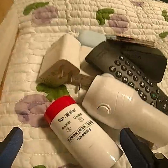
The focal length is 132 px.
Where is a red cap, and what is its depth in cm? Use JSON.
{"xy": [61, 108], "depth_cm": 11.6}
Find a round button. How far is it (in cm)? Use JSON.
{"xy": [103, 109], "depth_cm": 10.6}
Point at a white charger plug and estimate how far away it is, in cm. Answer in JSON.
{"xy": [61, 60], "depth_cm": 12.7}
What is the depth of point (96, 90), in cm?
11.1
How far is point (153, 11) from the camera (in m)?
0.231
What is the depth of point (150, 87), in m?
0.137
